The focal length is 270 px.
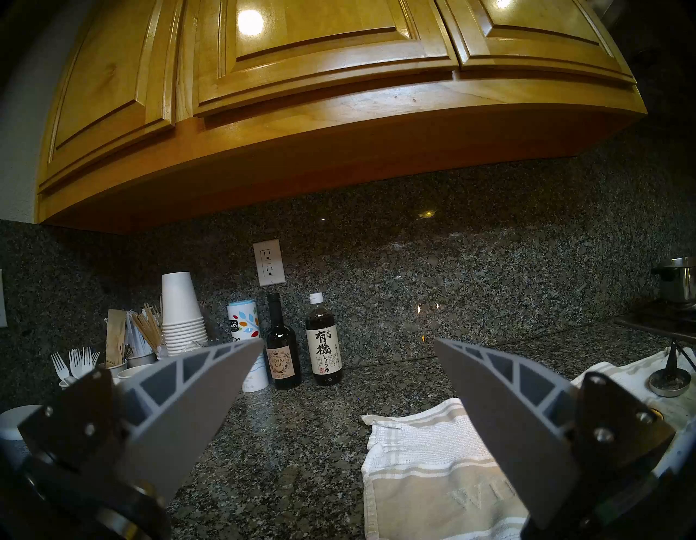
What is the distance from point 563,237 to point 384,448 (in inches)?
26.12

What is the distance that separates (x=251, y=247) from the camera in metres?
0.669

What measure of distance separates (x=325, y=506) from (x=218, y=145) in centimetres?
49.7

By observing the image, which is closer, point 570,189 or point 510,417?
point 510,417

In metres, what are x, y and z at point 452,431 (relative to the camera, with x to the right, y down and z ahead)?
(0.143, 0.219, 0.332)

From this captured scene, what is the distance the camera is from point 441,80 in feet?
1.204

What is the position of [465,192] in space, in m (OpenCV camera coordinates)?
(0.294, -0.189, 0.632)

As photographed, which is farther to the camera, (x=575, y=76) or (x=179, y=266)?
(x=179, y=266)

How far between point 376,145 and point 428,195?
0.232 m

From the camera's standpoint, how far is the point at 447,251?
0.636 m

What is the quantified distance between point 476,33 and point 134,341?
0.944 m

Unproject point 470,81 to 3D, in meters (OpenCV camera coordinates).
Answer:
(0.190, -0.287, 0.362)

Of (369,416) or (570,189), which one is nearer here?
(369,416)

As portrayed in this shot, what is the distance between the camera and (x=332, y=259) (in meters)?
0.656

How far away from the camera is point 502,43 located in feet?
1.101

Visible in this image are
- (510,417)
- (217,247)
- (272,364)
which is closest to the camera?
(510,417)

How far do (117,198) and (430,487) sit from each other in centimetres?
70.1

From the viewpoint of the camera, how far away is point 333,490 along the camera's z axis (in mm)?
266

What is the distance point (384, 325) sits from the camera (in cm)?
64.8

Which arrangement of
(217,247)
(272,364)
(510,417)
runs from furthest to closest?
(217,247) > (272,364) > (510,417)

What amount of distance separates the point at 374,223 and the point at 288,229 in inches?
8.54

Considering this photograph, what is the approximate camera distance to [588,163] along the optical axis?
603 mm

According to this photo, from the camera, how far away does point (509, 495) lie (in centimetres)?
20.1
